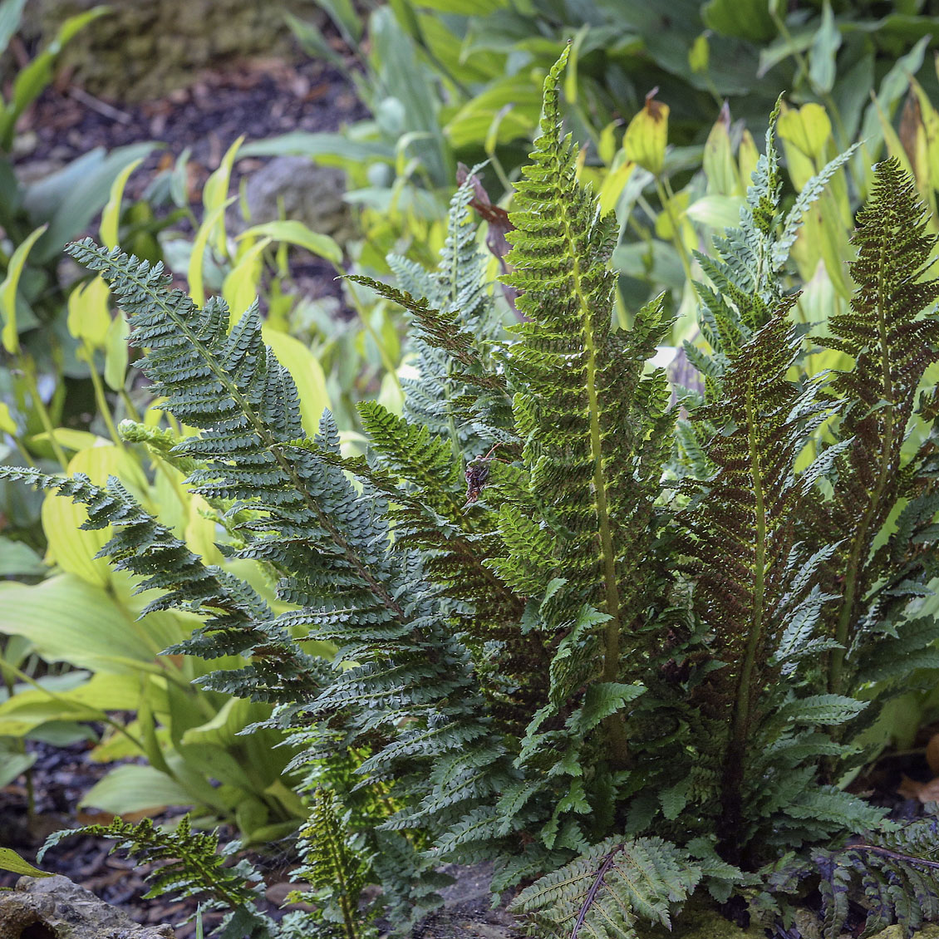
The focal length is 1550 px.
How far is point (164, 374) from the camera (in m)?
0.952
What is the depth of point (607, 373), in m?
0.910
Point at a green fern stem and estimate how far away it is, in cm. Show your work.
Pixel: (600, 503)
Opposite edges: (563, 192), (623, 764)
Apparent size = sqrt((623 - 563)**2 + (764 - 192)**2) = 575 px
Actual size ~ 35.4 cm
Distance from the camera = focal length * actual size / apparent size = 1550 * 35.4 / 575 = 95.4 cm
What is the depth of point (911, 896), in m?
0.994
